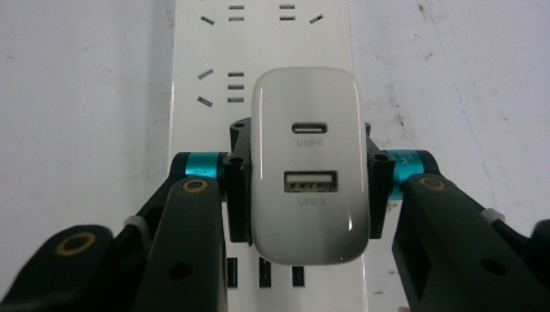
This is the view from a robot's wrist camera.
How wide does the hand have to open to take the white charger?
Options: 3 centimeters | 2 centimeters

3 centimeters

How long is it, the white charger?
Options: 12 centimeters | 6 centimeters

6 centimeters

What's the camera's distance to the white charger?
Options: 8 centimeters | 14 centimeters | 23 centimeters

8 centimeters

